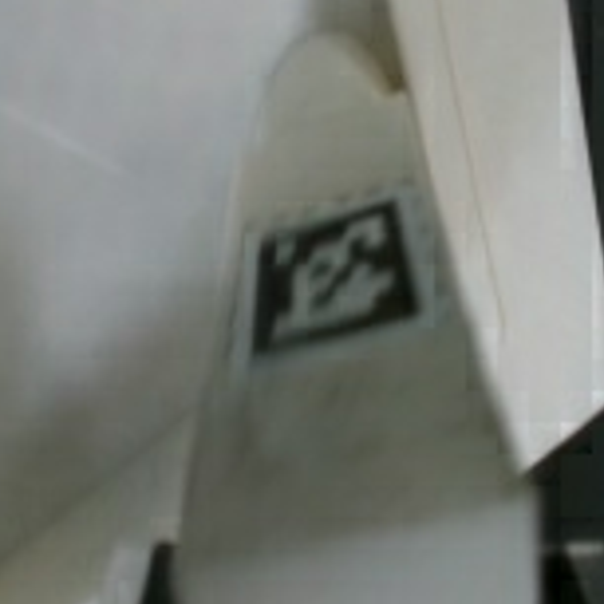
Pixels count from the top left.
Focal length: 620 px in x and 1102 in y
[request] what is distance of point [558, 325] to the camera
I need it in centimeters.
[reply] 12.6
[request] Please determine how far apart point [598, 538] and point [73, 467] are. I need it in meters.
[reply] 0.144
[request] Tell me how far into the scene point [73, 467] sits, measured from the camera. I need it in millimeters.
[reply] 160
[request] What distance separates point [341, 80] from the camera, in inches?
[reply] 4.8
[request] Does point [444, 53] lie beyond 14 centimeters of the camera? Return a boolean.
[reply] False
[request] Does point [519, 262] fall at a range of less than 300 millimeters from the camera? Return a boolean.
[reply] True
